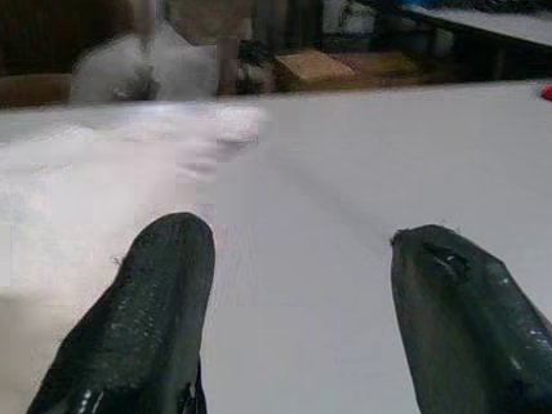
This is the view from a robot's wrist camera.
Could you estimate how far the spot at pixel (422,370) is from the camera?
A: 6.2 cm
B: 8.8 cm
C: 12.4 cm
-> B
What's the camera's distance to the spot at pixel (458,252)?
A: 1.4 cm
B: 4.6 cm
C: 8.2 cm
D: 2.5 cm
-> C
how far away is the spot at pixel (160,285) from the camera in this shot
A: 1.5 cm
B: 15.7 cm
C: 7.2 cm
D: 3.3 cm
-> C
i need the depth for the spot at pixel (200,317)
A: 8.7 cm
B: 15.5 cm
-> A
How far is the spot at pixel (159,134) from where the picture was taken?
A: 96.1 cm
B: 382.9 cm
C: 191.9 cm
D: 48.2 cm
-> D
